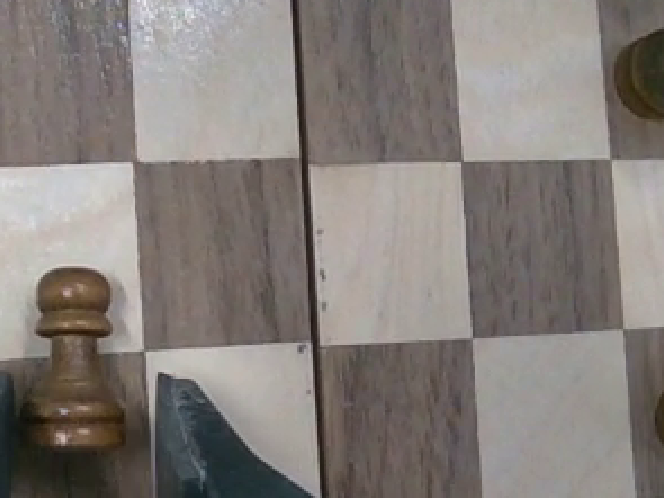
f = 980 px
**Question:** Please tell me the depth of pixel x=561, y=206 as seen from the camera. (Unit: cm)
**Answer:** roughly 18.6 cm

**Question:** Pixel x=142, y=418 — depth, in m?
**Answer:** roughly 0.154 m

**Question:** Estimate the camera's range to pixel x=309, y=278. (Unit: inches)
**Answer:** roughly 6.6 in

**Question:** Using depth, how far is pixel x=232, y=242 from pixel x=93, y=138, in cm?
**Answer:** roughly 2.9 cm

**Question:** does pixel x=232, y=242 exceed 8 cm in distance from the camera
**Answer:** yes

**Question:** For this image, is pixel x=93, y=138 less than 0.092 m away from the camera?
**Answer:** no

